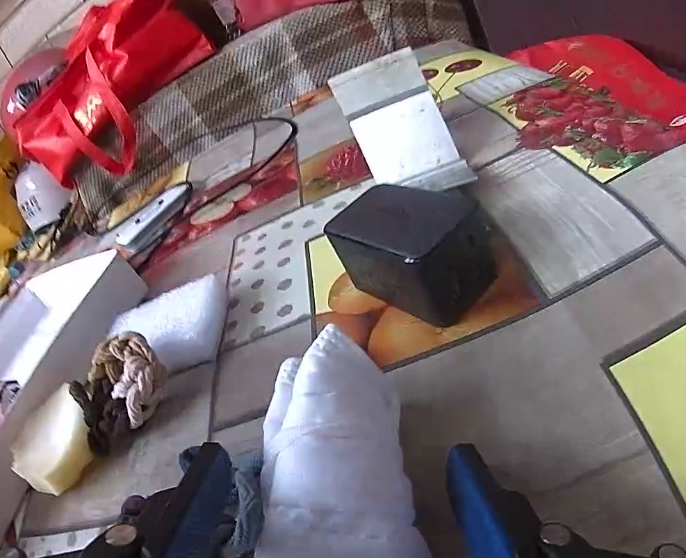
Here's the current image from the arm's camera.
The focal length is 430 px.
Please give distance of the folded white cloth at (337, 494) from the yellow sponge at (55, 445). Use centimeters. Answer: Around 17.8 centimeters.
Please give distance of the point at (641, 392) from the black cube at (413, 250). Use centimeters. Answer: Around 9.3 centimeters.
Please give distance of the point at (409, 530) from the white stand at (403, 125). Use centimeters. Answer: Around 22.8 centimeters.
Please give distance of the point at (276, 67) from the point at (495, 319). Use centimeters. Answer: Around 59.5 centimeters.
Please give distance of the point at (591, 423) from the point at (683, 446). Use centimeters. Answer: Around 3.2 centimeters.
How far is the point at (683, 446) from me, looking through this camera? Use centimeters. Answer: Around 8.8 centimeters.
